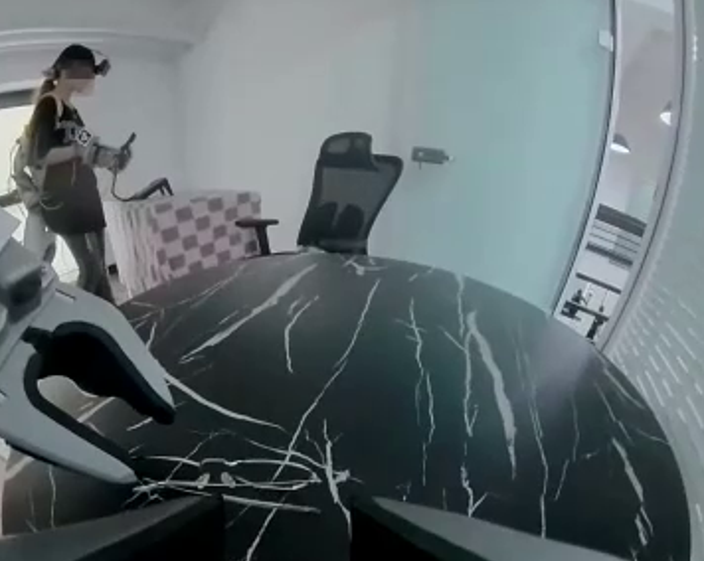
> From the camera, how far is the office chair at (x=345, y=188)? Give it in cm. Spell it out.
One hundred fifty-eight centimetres.
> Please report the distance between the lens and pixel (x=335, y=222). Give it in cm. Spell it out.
One hundred sixty-one centimetres.
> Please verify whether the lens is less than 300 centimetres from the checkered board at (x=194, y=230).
Yes.
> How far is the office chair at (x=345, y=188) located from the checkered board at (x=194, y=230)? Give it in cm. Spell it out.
Seventy-nine centimetres.
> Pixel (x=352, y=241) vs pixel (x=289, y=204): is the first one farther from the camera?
No.
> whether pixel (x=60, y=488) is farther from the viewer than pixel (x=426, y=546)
Yes.
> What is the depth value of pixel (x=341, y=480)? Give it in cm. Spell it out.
Eighteen centimetres.
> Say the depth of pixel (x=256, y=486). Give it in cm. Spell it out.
Seventeen centimetres.
